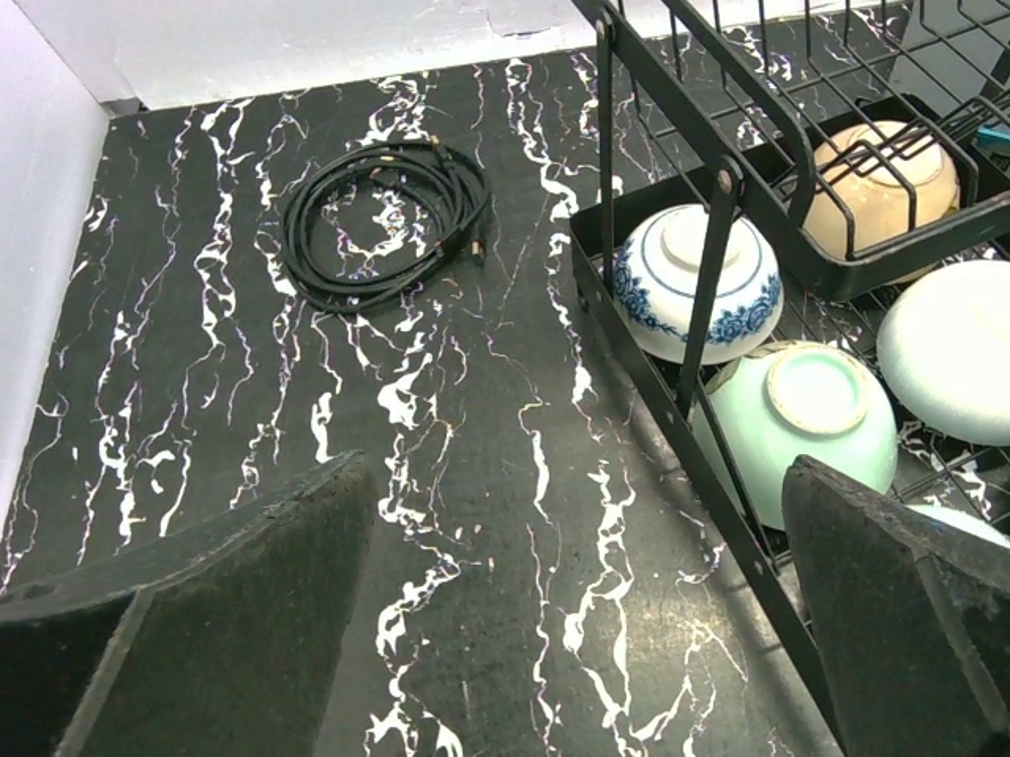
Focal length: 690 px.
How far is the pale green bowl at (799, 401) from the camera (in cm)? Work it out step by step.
Real span ≈ 8.8 cm
Opposite edges: (732, 453), (883, 395)
Span in pixels = √((883 - 732)² + (453 - 395)²) = 162 px
Distance from the camera = focal length · real span / span in pixels = 690 · 8.8 / 162 = 37.5 cm
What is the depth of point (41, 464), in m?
0.454
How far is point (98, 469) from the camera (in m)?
0.450
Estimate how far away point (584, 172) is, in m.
0.562
